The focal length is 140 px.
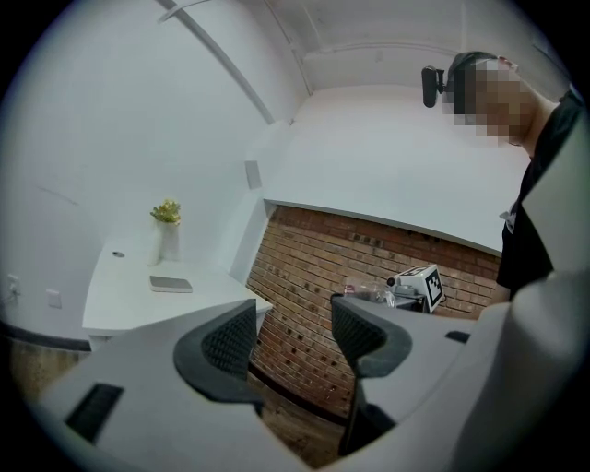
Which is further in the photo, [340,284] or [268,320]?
[268,320]

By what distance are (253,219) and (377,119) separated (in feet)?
4.425

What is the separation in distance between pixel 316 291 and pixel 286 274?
25.5 cm

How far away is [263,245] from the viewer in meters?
1.160

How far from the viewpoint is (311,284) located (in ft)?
2.933

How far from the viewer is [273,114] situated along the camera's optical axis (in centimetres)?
101.6

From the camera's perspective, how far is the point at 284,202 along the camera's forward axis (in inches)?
39.48

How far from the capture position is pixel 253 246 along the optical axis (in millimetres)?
1137

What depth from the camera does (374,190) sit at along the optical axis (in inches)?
29.58

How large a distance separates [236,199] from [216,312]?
3.674 ft

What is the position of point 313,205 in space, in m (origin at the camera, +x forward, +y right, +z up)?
(0.887, 0.125, 0.194)

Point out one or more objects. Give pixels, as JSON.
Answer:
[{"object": "cup", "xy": [368, 292]}]

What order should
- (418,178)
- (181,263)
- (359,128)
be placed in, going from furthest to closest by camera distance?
(359,128), (181,263), (418,178)

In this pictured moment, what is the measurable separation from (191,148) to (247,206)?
1.885 ft

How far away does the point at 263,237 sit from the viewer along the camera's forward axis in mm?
1185

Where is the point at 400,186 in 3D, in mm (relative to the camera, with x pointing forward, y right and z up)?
(691, 634, 289)

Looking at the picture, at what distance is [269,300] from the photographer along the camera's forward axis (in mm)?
983

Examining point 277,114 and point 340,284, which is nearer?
point 340,284
